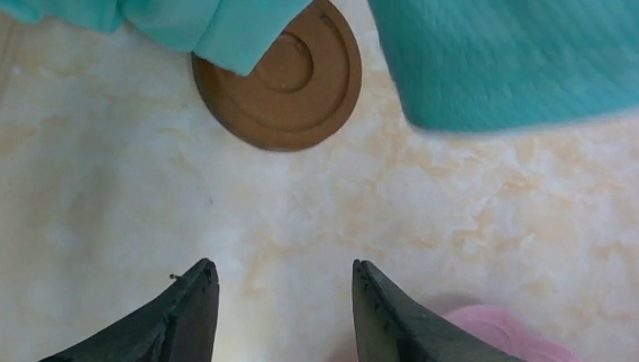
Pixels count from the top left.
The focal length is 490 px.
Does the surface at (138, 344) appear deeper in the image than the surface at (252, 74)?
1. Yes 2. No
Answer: 2. No
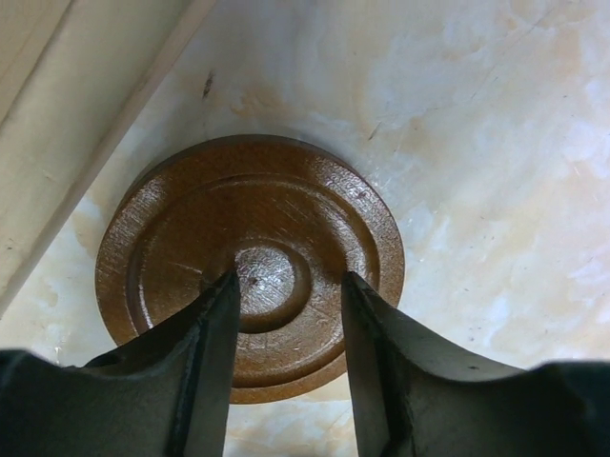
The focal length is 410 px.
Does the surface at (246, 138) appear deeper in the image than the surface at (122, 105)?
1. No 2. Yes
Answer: 2. Yes
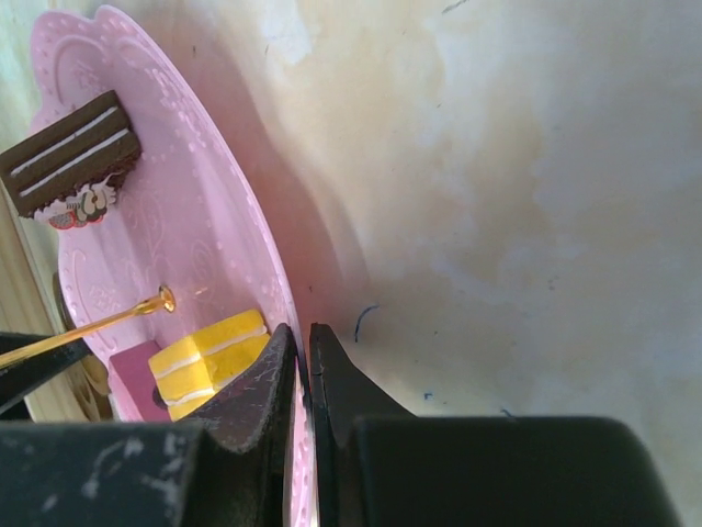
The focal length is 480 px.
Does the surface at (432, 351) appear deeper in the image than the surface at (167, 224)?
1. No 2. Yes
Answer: 1. No
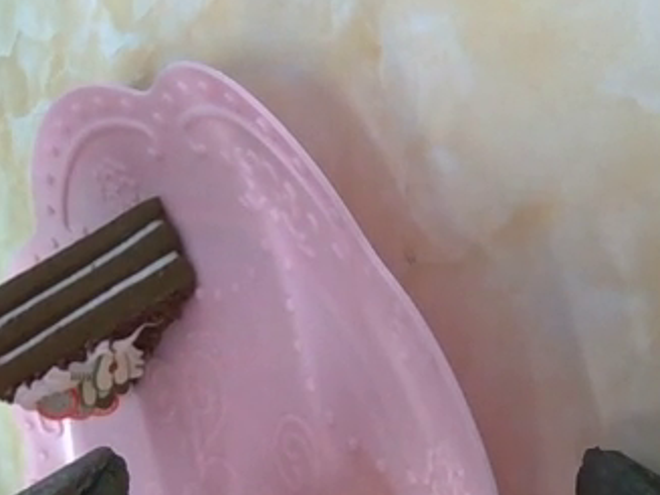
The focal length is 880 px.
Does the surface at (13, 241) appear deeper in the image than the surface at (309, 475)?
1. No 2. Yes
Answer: 2. Yes
